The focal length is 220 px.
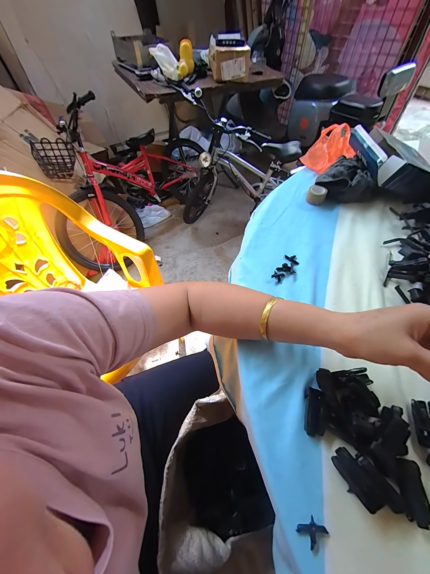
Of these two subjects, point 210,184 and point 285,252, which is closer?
point 285,252

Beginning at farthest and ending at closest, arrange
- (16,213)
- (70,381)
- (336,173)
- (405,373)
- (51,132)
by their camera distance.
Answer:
(51,132)
(16,213)
(336,173)
(405,373)
(70,381)

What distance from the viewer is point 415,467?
213 mm

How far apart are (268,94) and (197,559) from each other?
2816 mm

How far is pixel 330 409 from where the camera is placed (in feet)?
0.809

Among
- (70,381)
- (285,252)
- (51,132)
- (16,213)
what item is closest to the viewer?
(70,381)

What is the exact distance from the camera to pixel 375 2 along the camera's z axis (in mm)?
1662

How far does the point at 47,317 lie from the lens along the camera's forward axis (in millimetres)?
179

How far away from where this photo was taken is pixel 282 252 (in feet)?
1.308

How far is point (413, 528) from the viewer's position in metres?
0.205

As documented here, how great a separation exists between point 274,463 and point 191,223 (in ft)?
5.704

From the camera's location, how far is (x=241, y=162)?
4.549 ft

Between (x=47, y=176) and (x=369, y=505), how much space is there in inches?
72.58

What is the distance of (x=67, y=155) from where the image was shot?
3.966 feet

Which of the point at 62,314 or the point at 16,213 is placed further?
the point at 16,213

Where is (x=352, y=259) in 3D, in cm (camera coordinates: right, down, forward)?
(24.0, -4.8, 38.2)

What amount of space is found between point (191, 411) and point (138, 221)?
4.704 ft

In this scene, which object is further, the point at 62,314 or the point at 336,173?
the point at 336,173

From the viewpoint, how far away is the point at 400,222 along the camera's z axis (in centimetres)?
43.8

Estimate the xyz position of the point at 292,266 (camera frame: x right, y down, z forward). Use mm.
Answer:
(132, -35, 374)

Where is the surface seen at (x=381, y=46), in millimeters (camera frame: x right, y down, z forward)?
(1345, -1943, 1768)

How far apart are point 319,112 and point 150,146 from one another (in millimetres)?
1351

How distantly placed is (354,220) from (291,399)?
37.2 cm
